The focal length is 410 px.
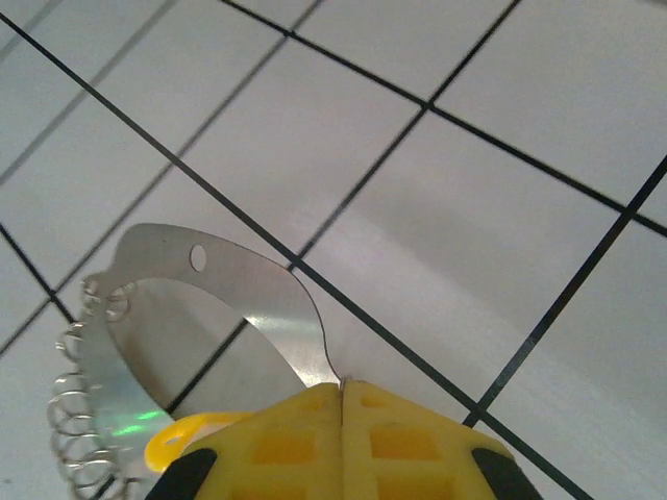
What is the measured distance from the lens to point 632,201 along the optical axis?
6.54 inches

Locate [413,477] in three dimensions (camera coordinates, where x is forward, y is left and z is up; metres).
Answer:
(0.058, -0.011, -0.031)

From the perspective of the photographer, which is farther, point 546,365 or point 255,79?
point 255,79

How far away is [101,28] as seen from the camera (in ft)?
0.947

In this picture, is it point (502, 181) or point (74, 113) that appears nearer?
point (502, 181)

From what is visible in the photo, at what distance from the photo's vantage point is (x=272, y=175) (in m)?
0.213

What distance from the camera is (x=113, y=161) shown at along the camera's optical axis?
0.245 m

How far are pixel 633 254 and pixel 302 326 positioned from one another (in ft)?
0.433

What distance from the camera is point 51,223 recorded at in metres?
0.242

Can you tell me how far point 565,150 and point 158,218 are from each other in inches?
8.00

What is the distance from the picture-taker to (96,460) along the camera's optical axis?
0.187 m

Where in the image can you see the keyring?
(226,298)

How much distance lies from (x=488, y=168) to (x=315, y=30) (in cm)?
13.2

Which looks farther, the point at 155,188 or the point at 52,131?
the point at 52,131

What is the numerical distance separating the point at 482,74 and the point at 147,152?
7.43 inches

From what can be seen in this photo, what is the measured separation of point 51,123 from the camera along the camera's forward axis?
0.270 m

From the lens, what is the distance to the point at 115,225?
230 millimetres

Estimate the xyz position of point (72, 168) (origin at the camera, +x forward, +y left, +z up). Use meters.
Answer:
(0.252, 0.161, 0.053)
